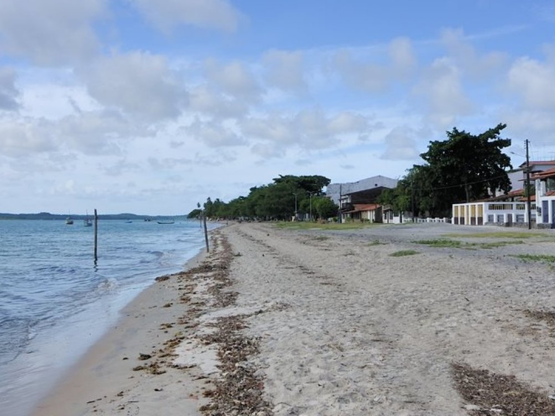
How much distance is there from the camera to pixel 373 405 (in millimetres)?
5807

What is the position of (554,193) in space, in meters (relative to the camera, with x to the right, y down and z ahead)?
(24.43, -1.30, 53.88)

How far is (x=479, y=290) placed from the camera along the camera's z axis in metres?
12.7

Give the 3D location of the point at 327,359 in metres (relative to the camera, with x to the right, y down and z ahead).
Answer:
(0.65, 1.99, 7.78)

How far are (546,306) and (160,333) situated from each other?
719cm

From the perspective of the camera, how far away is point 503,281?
44.8 ft

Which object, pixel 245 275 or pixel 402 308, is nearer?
pixel 402 308

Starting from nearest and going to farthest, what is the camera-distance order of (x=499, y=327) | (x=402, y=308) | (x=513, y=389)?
(x=513, y=389) < (x=499, y=327) < (x=402, y=308)

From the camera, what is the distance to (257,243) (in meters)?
45.6

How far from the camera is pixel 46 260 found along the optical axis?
39798mm

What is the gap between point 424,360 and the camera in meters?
7.54

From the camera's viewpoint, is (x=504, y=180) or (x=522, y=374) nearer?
(x=522, y=374)

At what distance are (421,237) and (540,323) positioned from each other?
2875 cm

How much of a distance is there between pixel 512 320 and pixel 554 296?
2379 mm

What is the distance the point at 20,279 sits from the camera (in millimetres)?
26705

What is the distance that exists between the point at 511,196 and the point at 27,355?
71577 millimetres

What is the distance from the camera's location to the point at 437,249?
81.9 ft

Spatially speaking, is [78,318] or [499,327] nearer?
[499,327]

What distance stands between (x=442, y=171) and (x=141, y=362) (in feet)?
223

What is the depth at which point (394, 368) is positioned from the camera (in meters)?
7.17

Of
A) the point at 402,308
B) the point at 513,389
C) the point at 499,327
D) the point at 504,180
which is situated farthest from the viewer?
the point at 504,180

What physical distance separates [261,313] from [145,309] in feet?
15.5

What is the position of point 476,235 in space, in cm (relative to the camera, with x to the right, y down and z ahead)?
(1245, 176, 3804)
